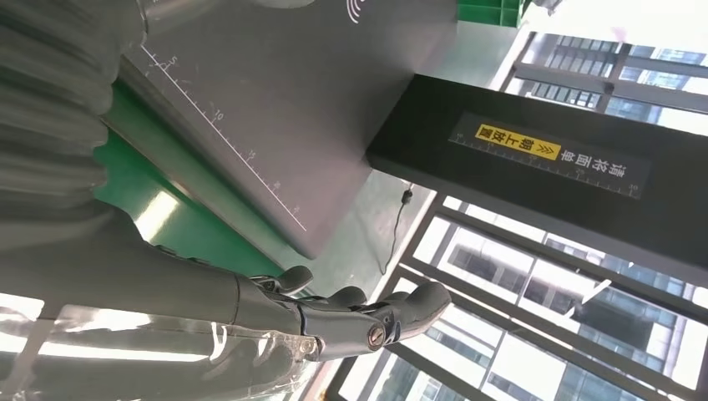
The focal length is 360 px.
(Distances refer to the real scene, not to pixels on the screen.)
Q: Distance between point (665,183) and point (706,164) please
Tell me briefly.
A: Roughly 3.2 cm in a straight line.
Q: Distance between point (601,219) and point (596,217) please
Tell me briefly.
A: Roughly 0.4 cm in a straight line.
Q: Distance between point (647,228) and point (619,160) please
Tell me briefly.
A: Roughly 6.0 cm in a straight line.
Q: distance camera point (688,188)
Answer in a sentence.
A: It's roughly 27.7 cm from the lens.
